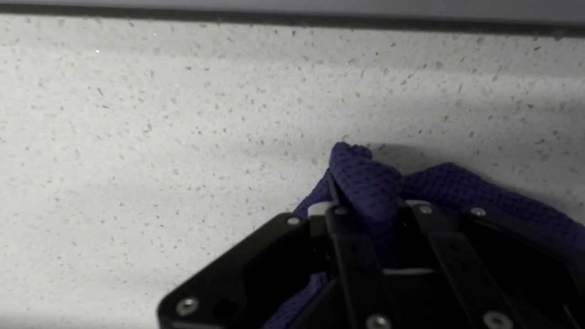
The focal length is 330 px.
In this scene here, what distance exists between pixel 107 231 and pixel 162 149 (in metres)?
0.086

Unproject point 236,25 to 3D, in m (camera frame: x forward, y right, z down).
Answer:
(0.163, -0.029, -0.066)

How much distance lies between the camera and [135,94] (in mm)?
187

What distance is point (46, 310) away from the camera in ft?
0.946

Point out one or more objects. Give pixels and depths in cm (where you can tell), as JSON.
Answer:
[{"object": "navy cloth", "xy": [368, 178], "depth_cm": 14.0}, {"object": "tray", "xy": [293, 6]}]

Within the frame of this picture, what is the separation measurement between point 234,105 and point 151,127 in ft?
0.177

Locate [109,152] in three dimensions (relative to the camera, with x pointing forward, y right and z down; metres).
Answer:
(0.207, -0.115, -0.005)

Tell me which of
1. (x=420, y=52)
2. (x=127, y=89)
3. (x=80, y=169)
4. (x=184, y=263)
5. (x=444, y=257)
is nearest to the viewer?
(x=444, y=257)

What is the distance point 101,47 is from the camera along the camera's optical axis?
0.178m

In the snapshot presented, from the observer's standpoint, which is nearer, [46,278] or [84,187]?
[84,187]

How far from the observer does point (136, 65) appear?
179mm

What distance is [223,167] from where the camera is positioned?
199 millimetres

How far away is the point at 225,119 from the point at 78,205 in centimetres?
13.0

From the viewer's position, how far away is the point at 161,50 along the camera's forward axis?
0.174 metres

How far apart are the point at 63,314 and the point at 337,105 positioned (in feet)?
0.970

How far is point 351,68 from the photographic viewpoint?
0.164 meters

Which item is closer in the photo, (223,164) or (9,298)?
(223,164)

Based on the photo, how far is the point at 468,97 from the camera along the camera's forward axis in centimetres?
16.2
